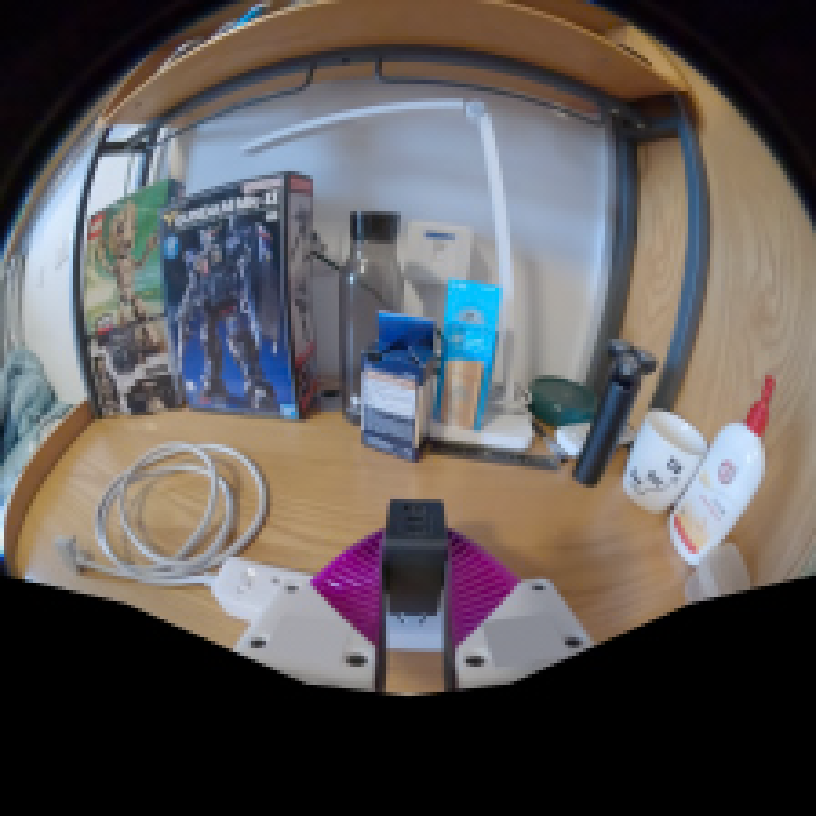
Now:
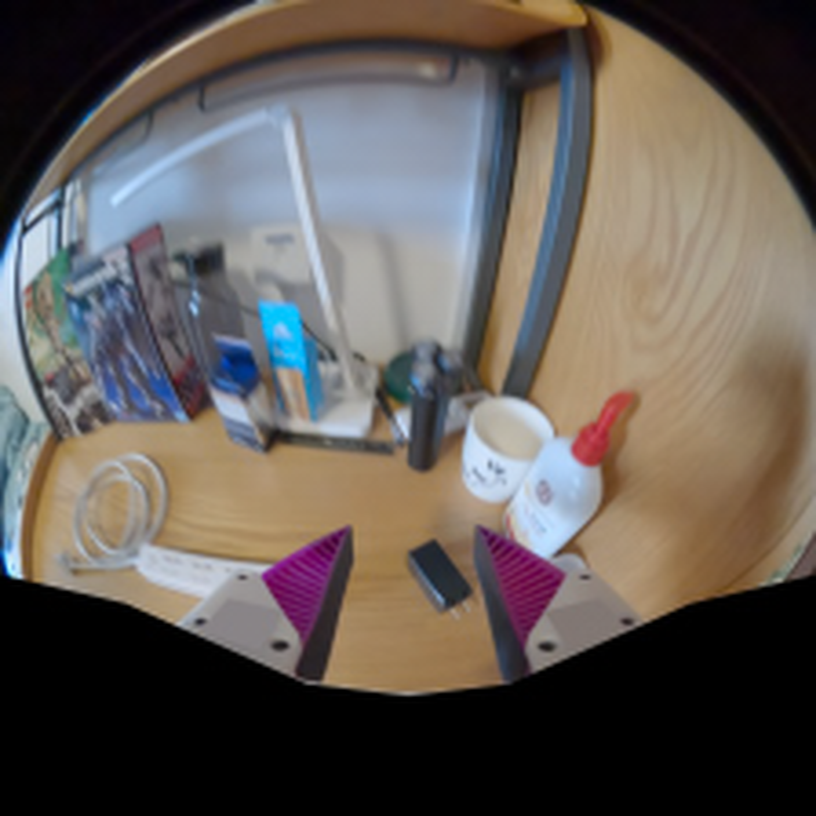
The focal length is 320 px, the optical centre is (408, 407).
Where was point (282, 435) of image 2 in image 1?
[432, 443]
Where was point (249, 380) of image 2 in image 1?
[427, 364]
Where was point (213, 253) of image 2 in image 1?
[389, 217]
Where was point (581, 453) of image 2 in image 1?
[755, 427]
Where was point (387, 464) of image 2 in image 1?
[553, 478]
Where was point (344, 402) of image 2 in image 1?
[503, 414]
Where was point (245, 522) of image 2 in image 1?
hidden
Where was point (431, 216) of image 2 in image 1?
[570, 247]
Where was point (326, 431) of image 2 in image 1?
[486, 442]
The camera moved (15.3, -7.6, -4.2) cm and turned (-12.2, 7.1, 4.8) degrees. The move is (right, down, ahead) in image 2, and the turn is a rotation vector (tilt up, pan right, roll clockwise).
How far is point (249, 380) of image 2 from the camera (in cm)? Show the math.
Same point in image 1: (427, 364)
Lens distortion: too large to triangulate
Depth: about 32.7 cm
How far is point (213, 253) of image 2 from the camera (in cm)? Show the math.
Same point in image 1: (389, 217)
Lens distortion: too large to triangulate
Depth: about 28.4 cm
